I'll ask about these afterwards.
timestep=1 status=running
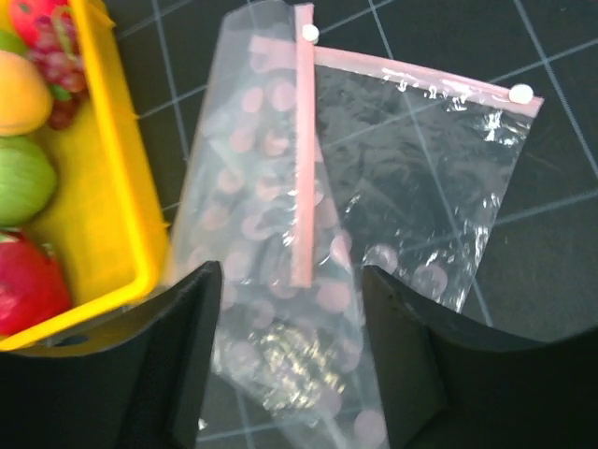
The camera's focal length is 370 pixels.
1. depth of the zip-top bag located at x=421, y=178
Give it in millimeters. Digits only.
295
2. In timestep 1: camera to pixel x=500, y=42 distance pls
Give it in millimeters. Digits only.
291
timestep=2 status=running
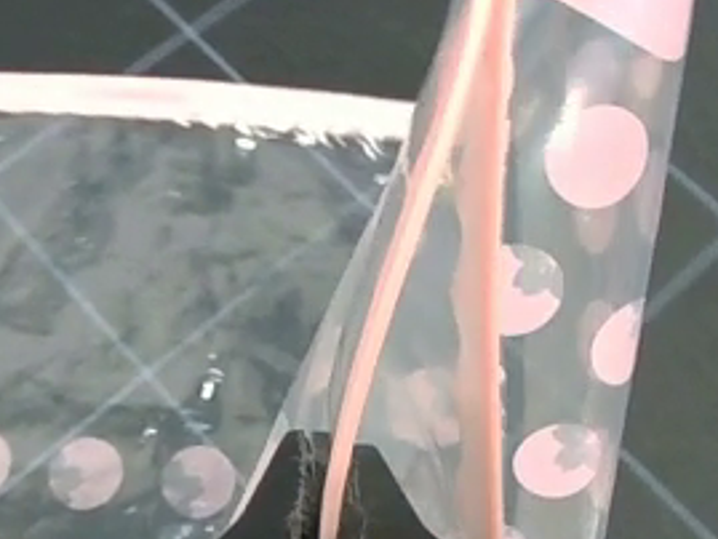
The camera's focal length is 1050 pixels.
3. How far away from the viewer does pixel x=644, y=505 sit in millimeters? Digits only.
368
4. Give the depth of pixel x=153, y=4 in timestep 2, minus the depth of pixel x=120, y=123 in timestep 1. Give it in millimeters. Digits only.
107
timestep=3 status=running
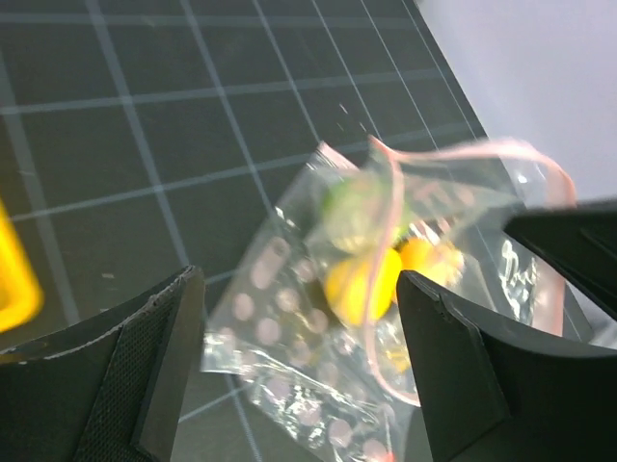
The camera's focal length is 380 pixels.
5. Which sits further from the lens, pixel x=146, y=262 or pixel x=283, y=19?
pixel x=283, y=19
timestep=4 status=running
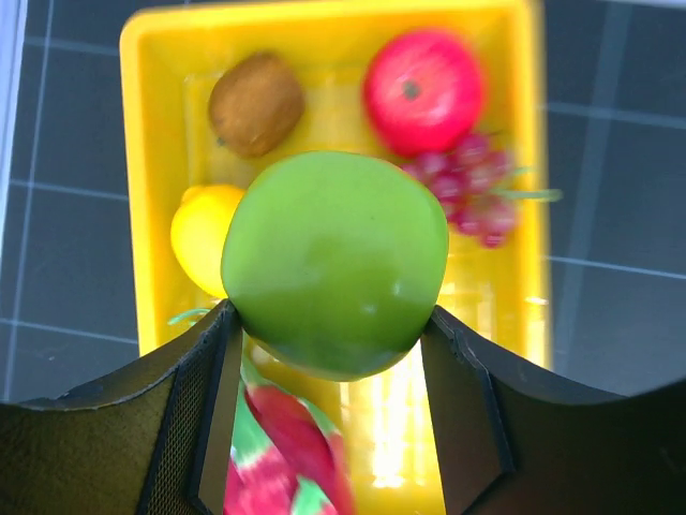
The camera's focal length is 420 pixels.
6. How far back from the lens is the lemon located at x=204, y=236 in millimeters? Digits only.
252
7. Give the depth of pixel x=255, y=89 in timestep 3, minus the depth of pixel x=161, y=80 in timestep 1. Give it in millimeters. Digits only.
95
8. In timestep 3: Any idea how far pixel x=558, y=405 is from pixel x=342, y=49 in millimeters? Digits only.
606
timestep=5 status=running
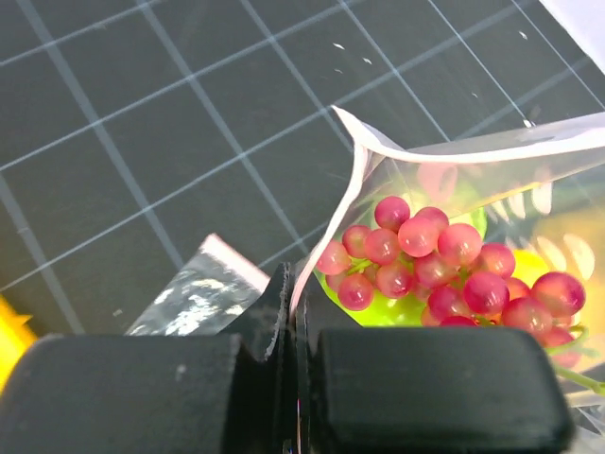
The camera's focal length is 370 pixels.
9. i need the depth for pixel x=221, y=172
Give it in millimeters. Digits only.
379
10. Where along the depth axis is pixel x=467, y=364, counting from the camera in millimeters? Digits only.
32
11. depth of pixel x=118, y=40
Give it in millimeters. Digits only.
403
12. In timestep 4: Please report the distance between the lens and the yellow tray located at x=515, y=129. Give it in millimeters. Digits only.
244
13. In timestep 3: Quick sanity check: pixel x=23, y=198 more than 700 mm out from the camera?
No.
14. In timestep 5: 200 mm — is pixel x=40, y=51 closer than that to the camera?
No.
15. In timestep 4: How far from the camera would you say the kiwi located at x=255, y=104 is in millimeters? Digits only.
262
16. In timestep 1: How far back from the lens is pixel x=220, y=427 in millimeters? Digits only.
319
